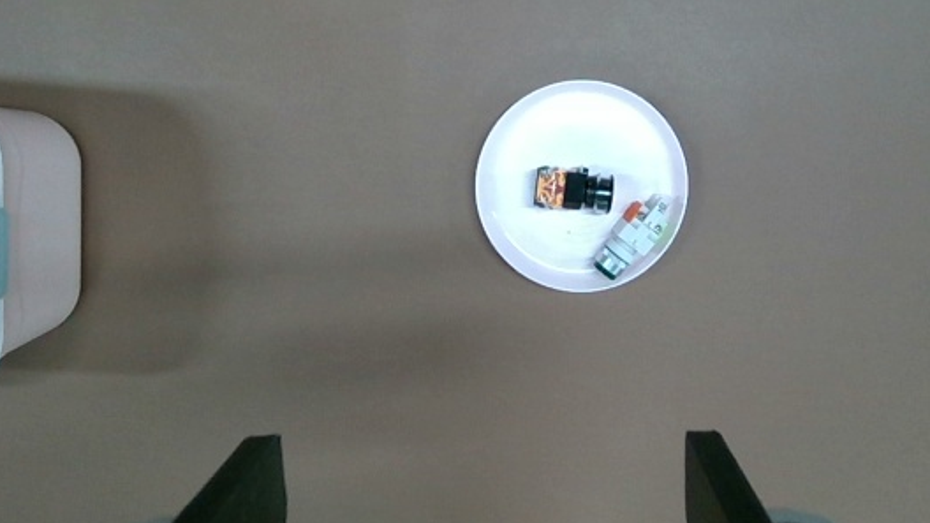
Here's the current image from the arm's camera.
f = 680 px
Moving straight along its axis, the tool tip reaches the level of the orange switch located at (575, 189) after 42.6 cm.
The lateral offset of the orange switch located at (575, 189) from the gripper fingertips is 5.4 cm right.
